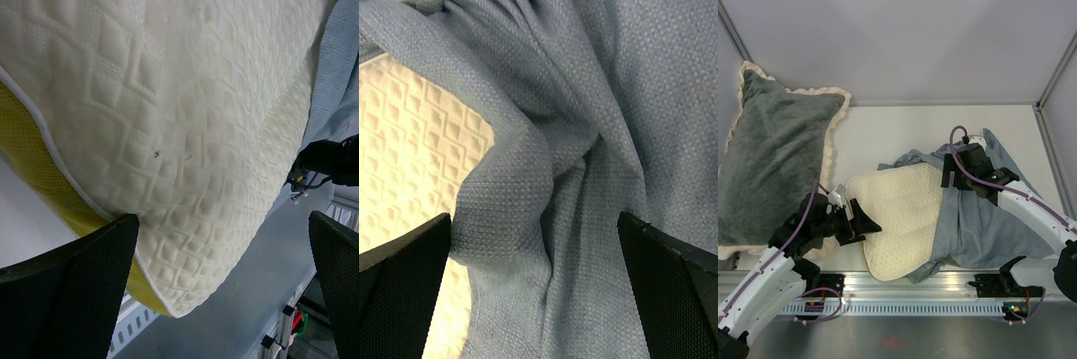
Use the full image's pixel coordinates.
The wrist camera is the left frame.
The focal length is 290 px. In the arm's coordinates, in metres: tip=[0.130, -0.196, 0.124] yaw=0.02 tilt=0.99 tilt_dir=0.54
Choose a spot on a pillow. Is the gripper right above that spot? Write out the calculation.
Pillow: at (189, 112)
Spot straight below the gripper: (195, 206)
Gap right in the image ≈ 0.002 m
Gap up in the image ≈ 0.051 m
Image right, in the arm's axes = (cos(yaw), sin(yaw)) = (cos(0.02), sin(0.02)) = (1.000, 0.020)
Image up, in the arm's axes = (-sin(yaw), cos(yaw)) = (-0.020, 1.000)
Move = gap right * image right + gap up * image up = 0.002 * (1.000, 0.020) + 0.051 * (-0.020, 1.000) = (0.001, 0.051) m
New position = tip + move = (0.130, -0.196) + (0.001, 0.051) = (0.131, -0.145) m
Length of the move = sqrt(0.001^2 + 0.051^2) = 0.051 m
Lined up (within 0.02 m)? 0.051 >= 0.02, so no
